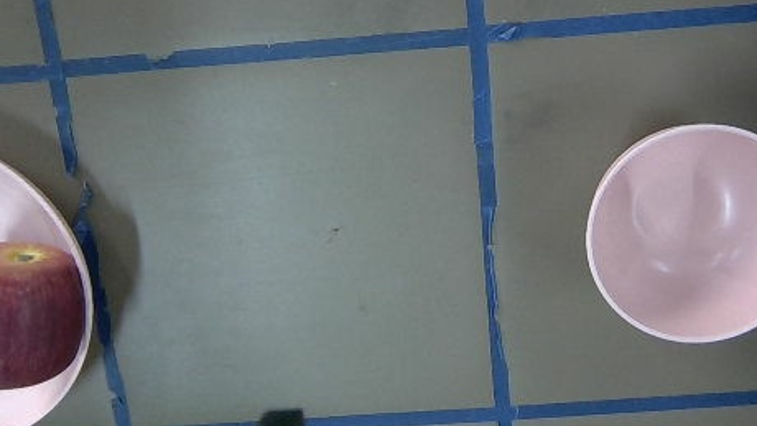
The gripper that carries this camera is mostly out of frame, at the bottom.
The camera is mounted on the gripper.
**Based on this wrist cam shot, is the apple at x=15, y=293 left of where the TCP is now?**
Yes

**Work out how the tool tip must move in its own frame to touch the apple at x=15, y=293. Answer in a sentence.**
Move the gripper 254 mm left, 42 mm down and 230 mm forward.

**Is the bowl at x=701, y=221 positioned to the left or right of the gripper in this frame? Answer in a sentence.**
In the photo, the bowl at x=701, y=221 is found to the right of the gripper.

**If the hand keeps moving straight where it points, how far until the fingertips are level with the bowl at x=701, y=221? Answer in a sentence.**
The forward offset of the bowl at x=701, y=221 from the gripper's fingertips along the tool axis is 287 mm.

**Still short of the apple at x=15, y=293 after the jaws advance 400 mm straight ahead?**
No

